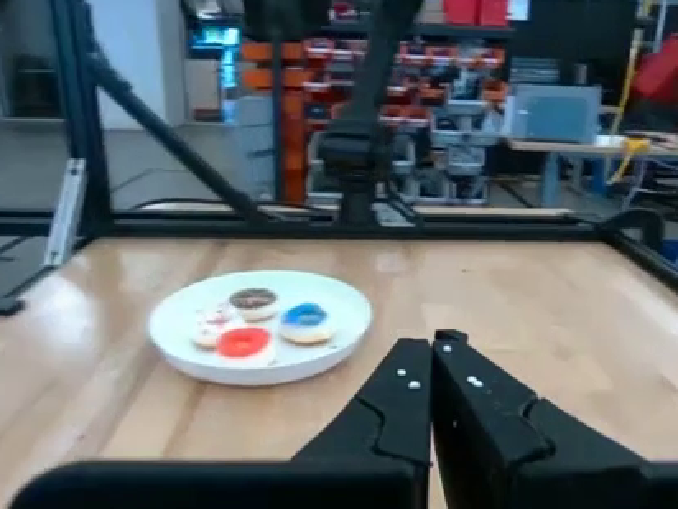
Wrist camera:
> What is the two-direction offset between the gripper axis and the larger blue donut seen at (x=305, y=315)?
Shift 0.074 m left and 0.159 m down.
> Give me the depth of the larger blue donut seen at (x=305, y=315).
Approximately 0.474 m.
